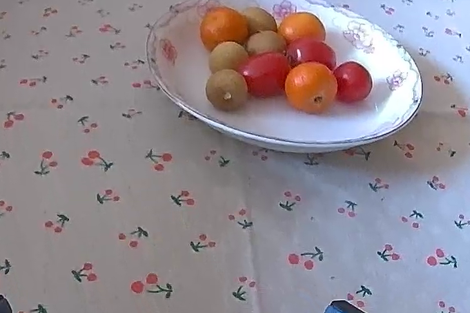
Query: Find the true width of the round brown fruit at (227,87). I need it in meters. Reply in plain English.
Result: The round brown fruit at (227,87) is roughly 0.025 m across.
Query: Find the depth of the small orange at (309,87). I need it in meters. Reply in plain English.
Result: Judging by eye, the small orange at (309,87) is 0.281 m from the camera.
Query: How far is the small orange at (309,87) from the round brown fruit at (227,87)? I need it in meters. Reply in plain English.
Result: The real-world distance between the small orange at (309,87) and the round brown fruit at (227,87) is approximately 0.050 m.
